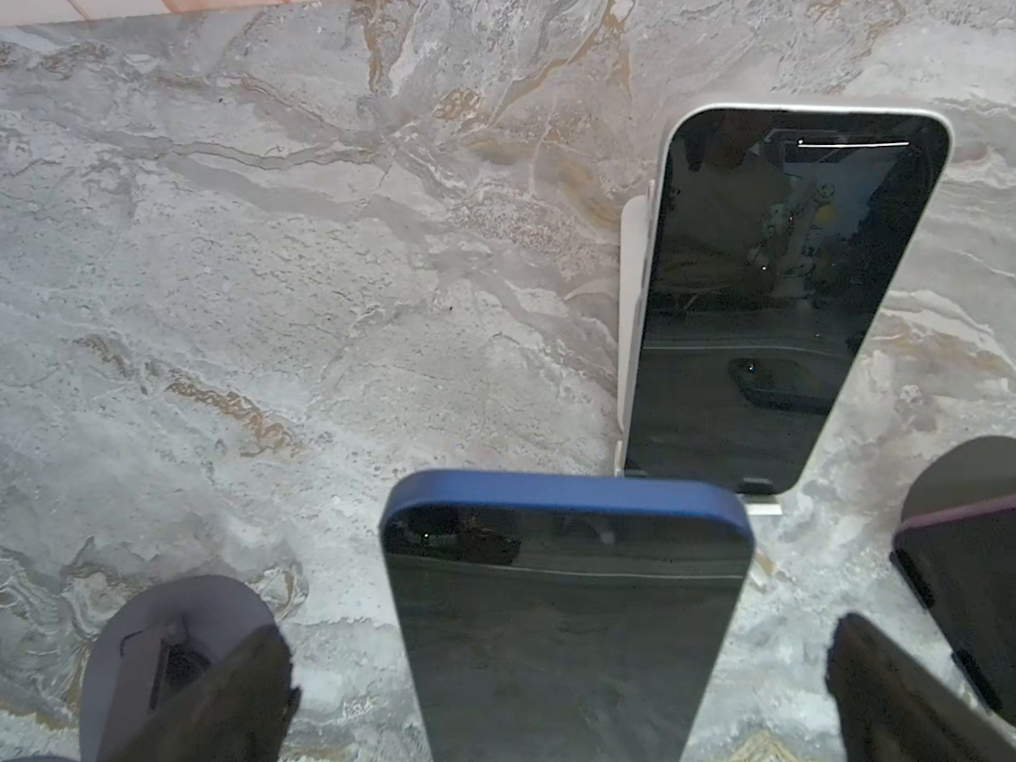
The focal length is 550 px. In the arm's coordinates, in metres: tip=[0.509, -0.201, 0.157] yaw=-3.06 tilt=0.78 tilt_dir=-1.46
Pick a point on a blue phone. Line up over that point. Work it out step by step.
Blue phone: at (567, 687)
Spot straight below the gripper: (555, 634)
Error right in the picture ≈ 0.002 m
Error up in the picture ≈ -0.014 m
Picture right, in the arm's axes = (cos(yaw), sin(yaw)) = (cos(-3.06), sin(-3.06)) = (-0.997, -0.082)
Picture up, in the arm's axes = (-sin(yaw), cos(yaw)) = (0.082, -0.997)
Move = error right × picture right + error up × picture up = 0.002 × (-0.997, -0.082) + (-0.014) × (0.082, -0.997) = (-0.003, 0.014) m
Target = tip + move = (0.509, -0.201) + (-0.003, 0.014) = (0.506, -0.187) m
Distance to move = √((-0.003)² + 0.014²) = 0.014 m
Lined up before moving (within 0.02 m)? 0.014 < 0.02, so yes
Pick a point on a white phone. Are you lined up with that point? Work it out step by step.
White phone: at (782, 291)
Spot straight below the gripper: (555, 634)
Error right in the picture ≈ 0.067 m
Error up in the picture ≈ 0.080 m
Picture right, in the arm's axes = (cos(yaw), sin(yaw)) = (cos(-3.06), sin(-3.06)) = (-0.997, -0.082)
Picture up, in the arm's axes = (-sin(yaw), cos(yaw)) = (0.082, -0.997)
Move = error right × picture right + error up × picture up = 0.067 × (-0.997, -0.082) + 0.080 × (0.082, -0.997) = (-0.060, -0.085) m
Target = tip + move = (0.509, -0.201) + (-0.060, -0.085) = (0.449, -0.286) m
Distance to move = √((-0.060)² + (-0.085)²) = 0.104 m
Lined up (within 0.02 m)? 0.104 ≥ 0.02, so no
